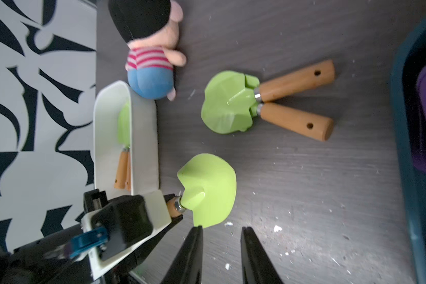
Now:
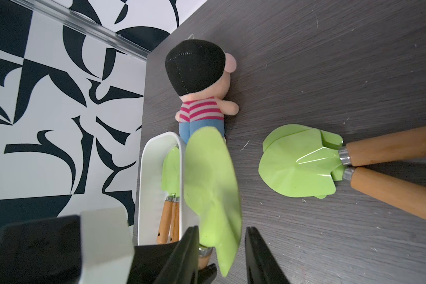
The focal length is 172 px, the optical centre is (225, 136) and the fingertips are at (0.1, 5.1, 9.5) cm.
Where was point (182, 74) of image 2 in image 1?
[126, 18]
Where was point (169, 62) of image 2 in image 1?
[112, 3]
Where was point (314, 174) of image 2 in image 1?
[238, 112]
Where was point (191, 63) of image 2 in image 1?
[135, 6]
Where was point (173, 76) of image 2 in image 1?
[117, 19]
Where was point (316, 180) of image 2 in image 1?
[240, 116]
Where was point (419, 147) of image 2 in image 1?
[300, 81]
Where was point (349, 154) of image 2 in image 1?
[260, 91]
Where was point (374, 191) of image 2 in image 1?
[272, 118]
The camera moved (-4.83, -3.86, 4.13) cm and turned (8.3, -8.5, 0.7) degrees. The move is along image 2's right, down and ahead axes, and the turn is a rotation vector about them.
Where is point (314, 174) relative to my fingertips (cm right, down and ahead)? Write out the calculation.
In image 1: (238, 112)
Lens distortion: small
Corrected for the turn = (238, 112) rotated by (-8.3, 8.5, -0.7) degrees = (264, 137)
Disparity in x = 264 − 314 = -50 px
Pixels from centre = 264 − 225 = 39 px
Depth = (focal length × move right − pixels from centre × move ahead) ÷ disparity = (172 × (-4.83) − 39 × 4.13) ÷ (-50) = (-830.76 − 161.07) ÷ (-50) = -991.83 ÷ (-50) = 19.8 cm
Right of the camera ≈ 10.3 cm
Down from the camera ≈ 4.1 cm
From the fingertips = (right, down, depth) − fingertips = (10.3, 4.1, 19.8) − (0.1, 5.1, 9.5) = (10.2, -1.0, 10.3) cm
Is that point where the fingertips would close? no
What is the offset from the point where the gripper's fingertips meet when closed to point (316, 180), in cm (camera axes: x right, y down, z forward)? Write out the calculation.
In image 1: (240, 116)
Lens distortion: small
Corrected for the turn = (240, 116) rotated by (-8.3, 8.5, -0.7) degrees = (266, 141)
Disparity in x = 266 − 316 = -50 px
Pixels from centre = 266 − 225 = 41 px
Depth = (focal length × move right − pixels from centre × move ahead) ÷ disparity = (172 × (-4.83) − 41 × 4.13) ÷ (-50) = (-830.76 − 169.33) ÷ (-50) = -1000.09 ÷ (-50) = 20.0 cm
Right of the camera ≈ 10.6 cm
Down from the camera ≈ 4.7 cm
From the fingertips = (right, down, depth) − fingertips = (10.6, 4.7, 20.0) − (0.1, 5.1, 9.5) = (10.5, -0.4, 10.5) cm
Is that point where the fingertips would close? no
